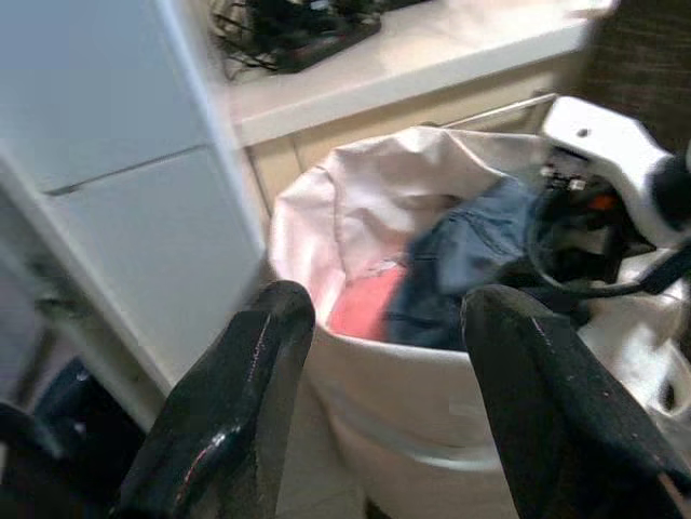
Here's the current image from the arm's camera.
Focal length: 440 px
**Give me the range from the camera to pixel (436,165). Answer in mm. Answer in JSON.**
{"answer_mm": 570}

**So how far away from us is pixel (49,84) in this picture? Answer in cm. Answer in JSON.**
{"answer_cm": 26.9}

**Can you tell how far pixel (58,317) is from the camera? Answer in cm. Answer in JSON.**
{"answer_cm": 36.4}

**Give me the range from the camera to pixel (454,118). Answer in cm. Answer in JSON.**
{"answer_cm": 63.7}

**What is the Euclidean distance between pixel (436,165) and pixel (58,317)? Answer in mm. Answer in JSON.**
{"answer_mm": 445}

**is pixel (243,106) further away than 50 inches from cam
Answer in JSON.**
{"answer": false}

